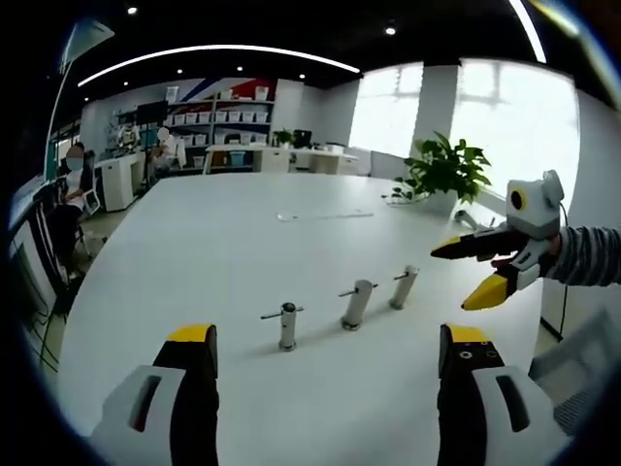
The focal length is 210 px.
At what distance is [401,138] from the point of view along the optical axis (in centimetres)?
303.3

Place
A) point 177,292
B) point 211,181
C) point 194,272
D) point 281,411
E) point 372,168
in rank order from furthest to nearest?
point 372,168 > point 211,181 > point 194,272 > point 177,292 > point 281,411

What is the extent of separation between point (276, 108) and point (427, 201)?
520.6cm

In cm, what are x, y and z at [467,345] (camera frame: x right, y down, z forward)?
(7.0, 5.2, 7.2)

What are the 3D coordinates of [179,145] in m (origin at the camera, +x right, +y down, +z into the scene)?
(-2.834, -1.839, 3.039)

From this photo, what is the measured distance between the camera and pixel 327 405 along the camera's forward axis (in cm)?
14.2

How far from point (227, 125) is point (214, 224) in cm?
504.7

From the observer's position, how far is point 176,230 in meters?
0.364

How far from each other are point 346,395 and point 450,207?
87.7 centimetres

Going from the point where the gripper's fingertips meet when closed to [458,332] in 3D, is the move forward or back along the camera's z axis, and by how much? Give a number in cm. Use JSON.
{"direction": "back", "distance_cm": 3.3}

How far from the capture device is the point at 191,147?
12.863 ft

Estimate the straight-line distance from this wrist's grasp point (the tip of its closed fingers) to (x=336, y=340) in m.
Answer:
0.116

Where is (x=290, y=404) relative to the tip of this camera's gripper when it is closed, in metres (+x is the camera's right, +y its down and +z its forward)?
(-0.033, 0.090, 0.022)

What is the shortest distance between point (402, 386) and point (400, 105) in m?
3.905

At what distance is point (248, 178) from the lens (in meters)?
0.845

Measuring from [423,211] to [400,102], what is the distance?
10.569 ft

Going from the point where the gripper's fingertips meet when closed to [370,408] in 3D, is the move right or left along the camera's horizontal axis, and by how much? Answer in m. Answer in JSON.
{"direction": "right", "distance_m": 0.041}

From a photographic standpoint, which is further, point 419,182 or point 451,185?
point 419,182

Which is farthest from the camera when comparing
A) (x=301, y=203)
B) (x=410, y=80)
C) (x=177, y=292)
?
(x=410, y=80)

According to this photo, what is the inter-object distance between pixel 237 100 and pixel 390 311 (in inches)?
216.97

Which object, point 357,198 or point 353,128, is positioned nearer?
point 357,198

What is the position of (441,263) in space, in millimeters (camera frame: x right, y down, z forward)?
(270, 58, 411)

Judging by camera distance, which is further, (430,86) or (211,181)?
(430,86)

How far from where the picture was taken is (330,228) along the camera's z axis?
1.590 ft

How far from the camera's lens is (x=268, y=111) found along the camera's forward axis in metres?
4.442

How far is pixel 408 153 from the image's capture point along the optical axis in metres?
2.945

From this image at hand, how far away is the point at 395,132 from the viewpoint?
3116mm
